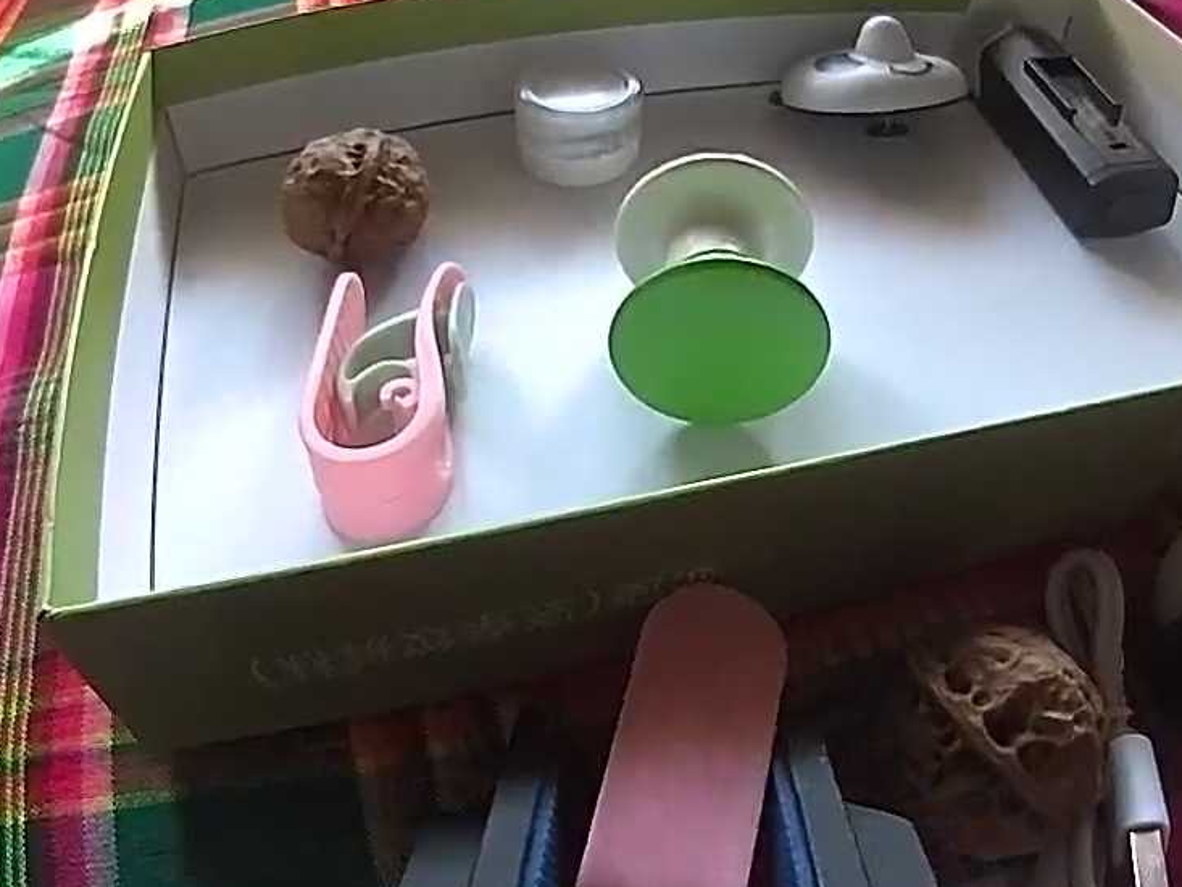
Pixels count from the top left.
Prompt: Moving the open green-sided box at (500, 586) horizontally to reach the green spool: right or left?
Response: right

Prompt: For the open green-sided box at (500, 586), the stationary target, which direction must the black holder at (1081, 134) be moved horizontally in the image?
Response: left

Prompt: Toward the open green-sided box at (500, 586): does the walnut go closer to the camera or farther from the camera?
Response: closer

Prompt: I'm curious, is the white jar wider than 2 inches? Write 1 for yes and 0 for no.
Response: 0

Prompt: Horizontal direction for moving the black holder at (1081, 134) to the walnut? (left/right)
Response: left

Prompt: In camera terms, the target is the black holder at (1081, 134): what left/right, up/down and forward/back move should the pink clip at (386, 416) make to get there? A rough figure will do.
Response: right by 5 inches, up by 3 inches and forward by 2 inches

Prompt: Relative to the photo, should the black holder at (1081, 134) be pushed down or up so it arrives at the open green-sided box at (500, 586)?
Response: down

